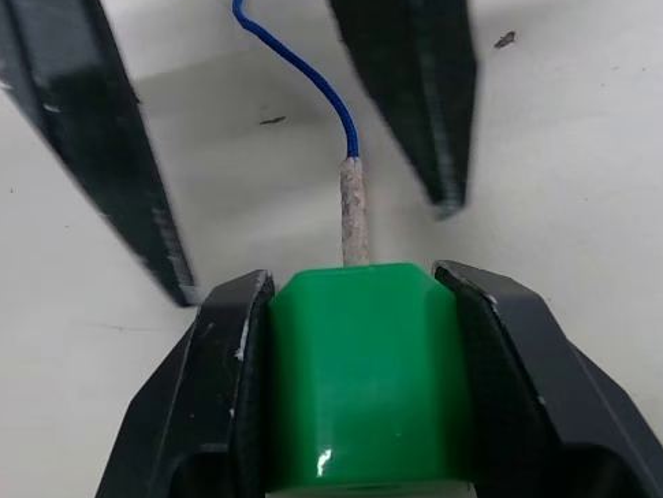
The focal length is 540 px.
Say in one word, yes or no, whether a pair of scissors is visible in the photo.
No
Calculate the distance from the green block at [365, 378] to the spot at [383, 116]. Roughly is fine.
4 cm
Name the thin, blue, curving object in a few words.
A blue cord
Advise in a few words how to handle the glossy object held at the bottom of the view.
Grip it firmly by its sides
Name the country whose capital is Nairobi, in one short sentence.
Nairobi is the capital of Kenya.
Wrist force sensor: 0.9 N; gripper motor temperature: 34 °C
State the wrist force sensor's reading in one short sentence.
The wrist force sensor reads 0.9 N.
